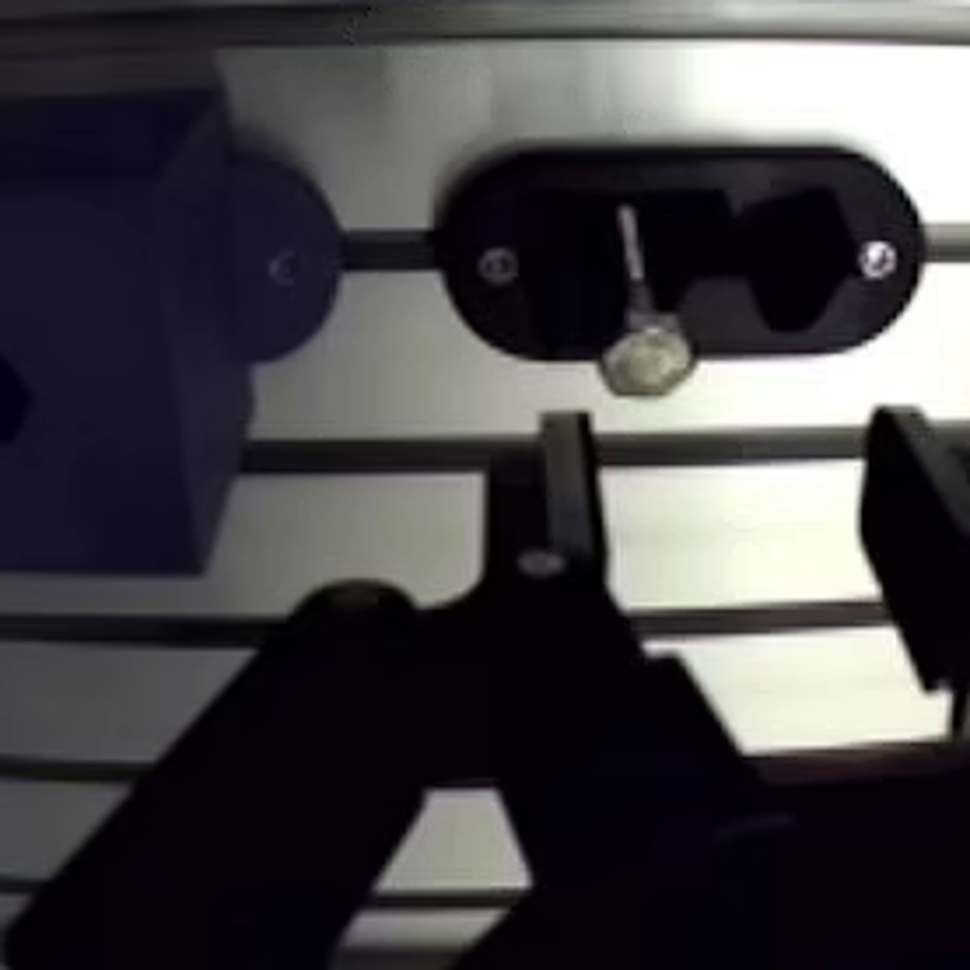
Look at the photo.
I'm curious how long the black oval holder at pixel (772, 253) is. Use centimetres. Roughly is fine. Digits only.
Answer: 10
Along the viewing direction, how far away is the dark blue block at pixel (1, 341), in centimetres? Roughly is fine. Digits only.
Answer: 22
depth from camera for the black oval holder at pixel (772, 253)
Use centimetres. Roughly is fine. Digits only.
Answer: 26
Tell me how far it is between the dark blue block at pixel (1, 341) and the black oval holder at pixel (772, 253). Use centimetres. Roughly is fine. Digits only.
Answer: 14
